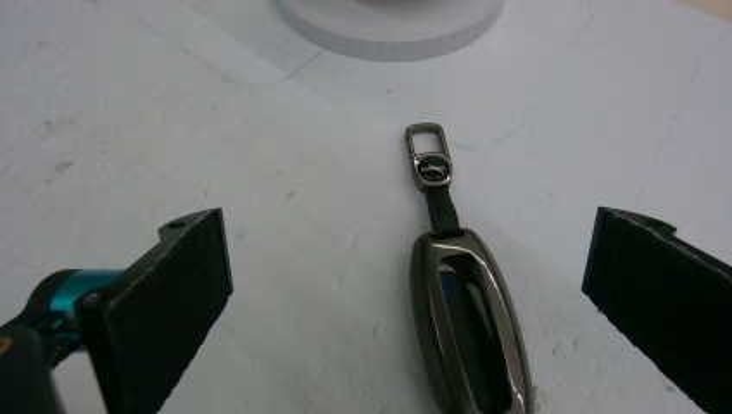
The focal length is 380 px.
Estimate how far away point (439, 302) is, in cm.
15.5
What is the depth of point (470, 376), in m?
0.148
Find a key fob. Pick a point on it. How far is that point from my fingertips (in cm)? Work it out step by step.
Where the fingertips would meet: pixel (395, 228), depth ≈ 11.2 cm
Key fob: pixel (465, 302), depth ≈ 15.9 cm
Forward = object depth - fingertip depth = 15.9 - 11.2 = 4.7 cm
Right of the fingertips ≈ 3.4 cm
Down from the fingertips ≈ 3.4 cm
Distance = √(forward² + right² + down²) = √(4.7² + 3.4² + 3.4²) = 6.7 cm
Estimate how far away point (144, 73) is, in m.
0.234
